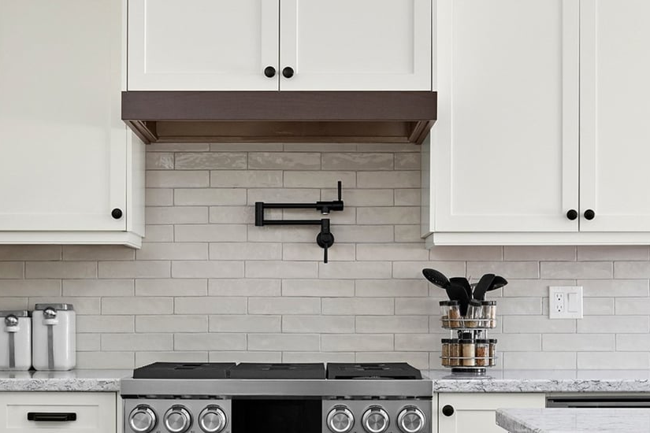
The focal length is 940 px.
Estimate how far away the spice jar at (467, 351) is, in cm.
322.5
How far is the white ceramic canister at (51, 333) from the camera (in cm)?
341.2
